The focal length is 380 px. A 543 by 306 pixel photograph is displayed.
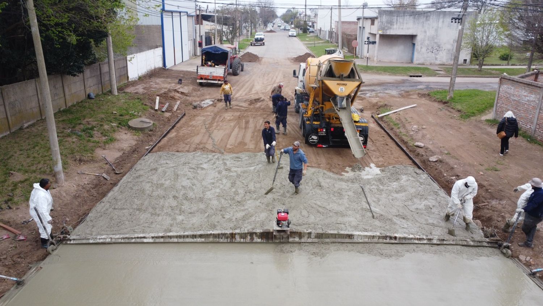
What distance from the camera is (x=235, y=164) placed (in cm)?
1235

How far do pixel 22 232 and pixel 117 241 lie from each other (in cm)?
230

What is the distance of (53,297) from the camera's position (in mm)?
6633

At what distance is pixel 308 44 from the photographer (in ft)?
203

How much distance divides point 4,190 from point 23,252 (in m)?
2.71

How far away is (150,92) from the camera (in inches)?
840

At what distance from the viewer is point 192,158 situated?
41.8ft

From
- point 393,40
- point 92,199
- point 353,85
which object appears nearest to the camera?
point 92,199

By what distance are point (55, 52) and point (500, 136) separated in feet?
52.1

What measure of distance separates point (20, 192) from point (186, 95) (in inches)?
544

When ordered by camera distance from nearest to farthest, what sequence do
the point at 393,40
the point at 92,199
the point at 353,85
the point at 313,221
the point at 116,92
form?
the point at 313,221 → the point at 92,199 → the point at 353,85 → the point at 116,92 → the point at 393,40

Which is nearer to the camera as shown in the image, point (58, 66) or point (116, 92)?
point (58, 66)

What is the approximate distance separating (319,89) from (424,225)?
20.2 feet

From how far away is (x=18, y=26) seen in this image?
1298cm

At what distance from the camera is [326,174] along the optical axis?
38.0 feet

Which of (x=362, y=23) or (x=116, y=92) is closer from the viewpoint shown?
(x=116, y=92)

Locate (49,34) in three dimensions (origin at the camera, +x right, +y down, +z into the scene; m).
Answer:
(-7.37, -3.92, 12.66)

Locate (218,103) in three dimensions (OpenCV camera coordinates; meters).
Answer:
(-2.90, -2.70, 21.08)

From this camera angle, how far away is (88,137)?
45.5ft

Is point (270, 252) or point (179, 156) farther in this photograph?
point (179, 156)

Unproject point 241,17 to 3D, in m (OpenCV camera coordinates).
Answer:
(-5.30, -23.64, 67.00)

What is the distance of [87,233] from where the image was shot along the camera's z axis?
845cm

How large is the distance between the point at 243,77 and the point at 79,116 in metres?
16.1
